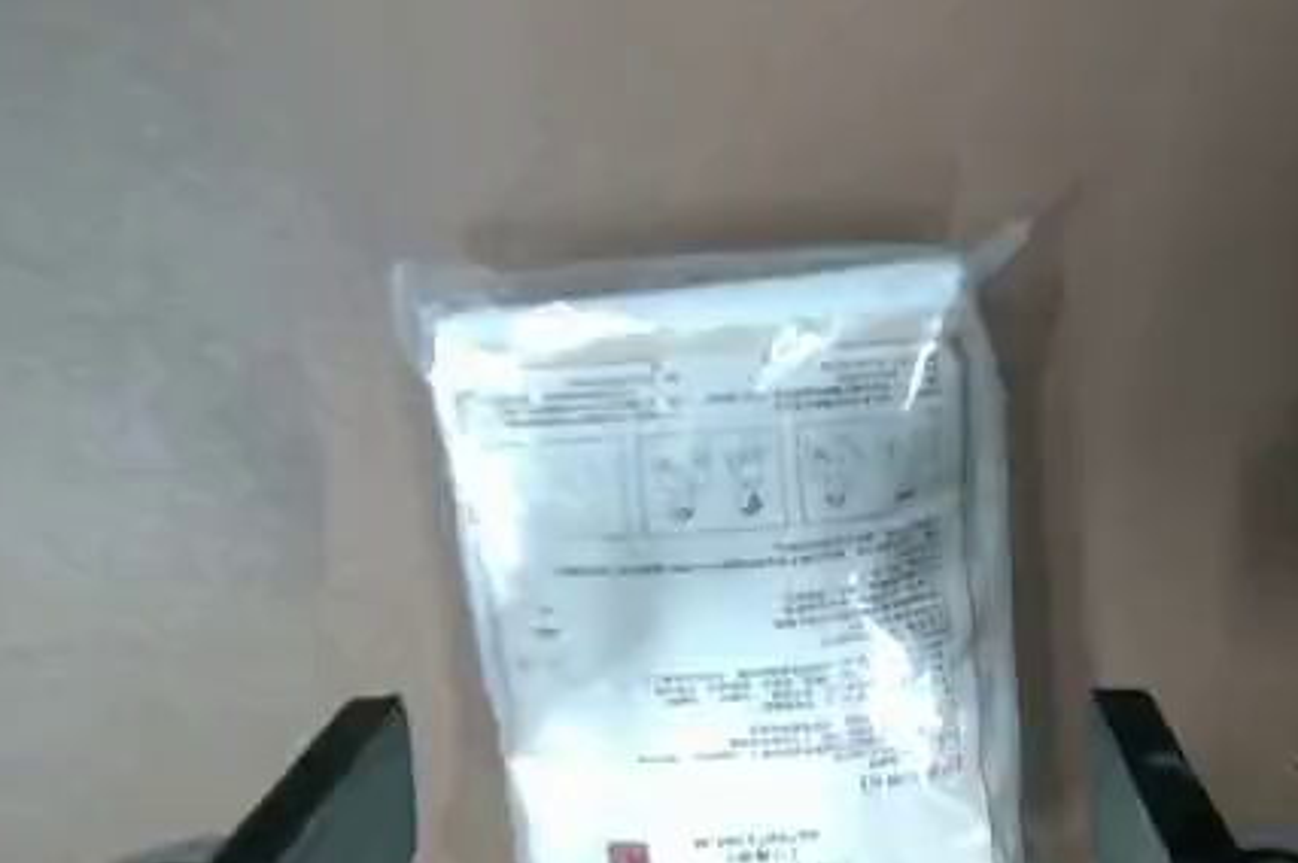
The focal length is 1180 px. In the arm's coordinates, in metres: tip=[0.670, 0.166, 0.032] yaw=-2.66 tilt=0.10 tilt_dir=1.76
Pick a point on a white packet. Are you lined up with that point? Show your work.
White packet: pixel (731, 469)
Spot straight below the gripper: (761, 697)
Error right in the picture ≈ -0.003 m
Error up in the picture ≈ 0.032 m
Picture right, in the arm's axes = (cos(yaw), sin(yaw)) = (cos(-2.66), sin(-2.66)) = (-0.886, -0.463)
Picture up, in the arm's axes = (-sin(yaw), cos(yaw)) = (0.463, -0.886)
Move = error right * picture right + error up * picture up = -0.003 * (-0.886, -0.463) + 0.032 * (0.463, -0.886) = (0.017, -0.027) m
New position = tip + move = (0.670, 0.166) + (0.017, -0.027) = (0.687, 0.139) m
Length of the move = sqrt(0.017^2 + (-0.027)^2) = 0.032 m
Lined up (within 0.02 m)? 0.032 >= 0.02, so no
